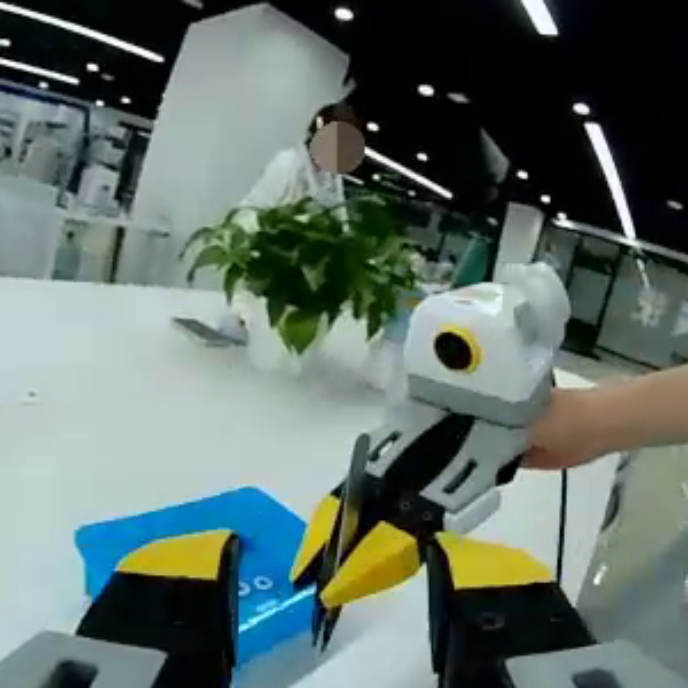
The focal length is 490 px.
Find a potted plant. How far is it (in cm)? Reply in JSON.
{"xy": [308, 267], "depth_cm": 73.4}
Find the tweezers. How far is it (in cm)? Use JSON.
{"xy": [324, 615], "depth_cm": 19.5}
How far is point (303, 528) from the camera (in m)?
0.349
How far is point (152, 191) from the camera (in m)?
3.144
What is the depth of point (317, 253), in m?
0.756
